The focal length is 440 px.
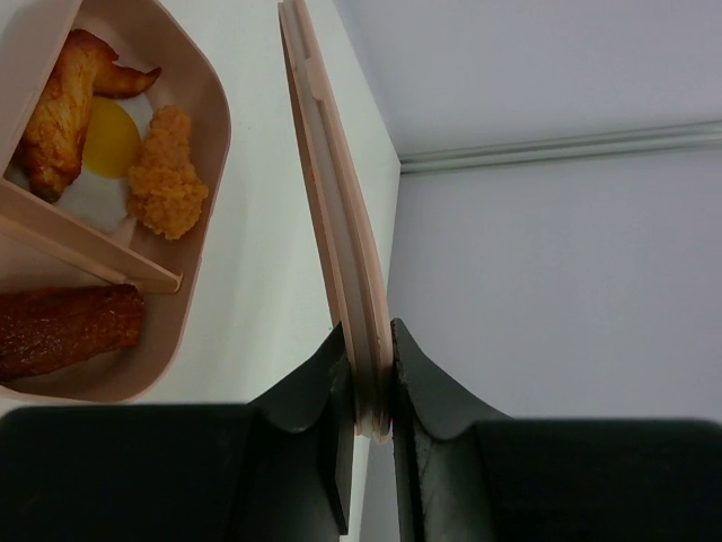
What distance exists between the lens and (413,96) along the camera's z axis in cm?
65.9

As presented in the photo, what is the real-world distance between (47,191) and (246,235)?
177 mm

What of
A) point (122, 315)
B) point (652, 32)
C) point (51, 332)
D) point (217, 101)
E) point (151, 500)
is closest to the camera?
point (151, 500)

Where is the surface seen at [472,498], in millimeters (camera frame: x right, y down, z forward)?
(9, 19, 38)

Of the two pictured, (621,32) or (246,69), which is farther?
(621,32)

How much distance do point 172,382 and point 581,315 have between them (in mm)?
555

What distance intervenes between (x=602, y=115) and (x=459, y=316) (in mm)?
369

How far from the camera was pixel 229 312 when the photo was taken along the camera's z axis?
0.330 m

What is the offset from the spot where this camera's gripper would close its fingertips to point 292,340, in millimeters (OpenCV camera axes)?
(-71, 46, 269)

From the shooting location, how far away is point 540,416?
59.5 centimetres

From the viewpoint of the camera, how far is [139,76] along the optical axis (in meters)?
0.230

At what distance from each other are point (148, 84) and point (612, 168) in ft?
2.244

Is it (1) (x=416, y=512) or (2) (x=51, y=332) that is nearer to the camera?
(1) (x=416, y=512)

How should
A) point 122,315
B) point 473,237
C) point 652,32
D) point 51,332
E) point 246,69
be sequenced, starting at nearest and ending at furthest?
point 51,332 → point 122,315 → point 246,69 → point 652,32 → point 473,237

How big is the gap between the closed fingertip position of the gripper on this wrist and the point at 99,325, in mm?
137

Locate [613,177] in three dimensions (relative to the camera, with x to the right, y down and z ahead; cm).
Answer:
(38.7, -14.7, 68.6)

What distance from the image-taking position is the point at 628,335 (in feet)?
1.961

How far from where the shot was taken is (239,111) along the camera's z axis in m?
0.346

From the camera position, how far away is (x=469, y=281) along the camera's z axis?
27.45 inches

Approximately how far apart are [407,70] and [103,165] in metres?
0.498

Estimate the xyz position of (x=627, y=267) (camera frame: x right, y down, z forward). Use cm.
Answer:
(37.7, -0.7, 63.1)

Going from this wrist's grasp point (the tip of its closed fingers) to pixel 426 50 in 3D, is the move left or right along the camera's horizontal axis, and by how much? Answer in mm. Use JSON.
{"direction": "right", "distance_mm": 79}

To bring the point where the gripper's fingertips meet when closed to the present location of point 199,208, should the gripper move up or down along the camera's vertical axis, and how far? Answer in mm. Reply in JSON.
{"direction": "up", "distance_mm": 53}

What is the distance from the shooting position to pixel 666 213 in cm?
64.1

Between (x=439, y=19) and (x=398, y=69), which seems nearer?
(x=439, y=19)

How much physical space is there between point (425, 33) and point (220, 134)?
407 millimetres

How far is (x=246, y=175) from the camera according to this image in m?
0.353
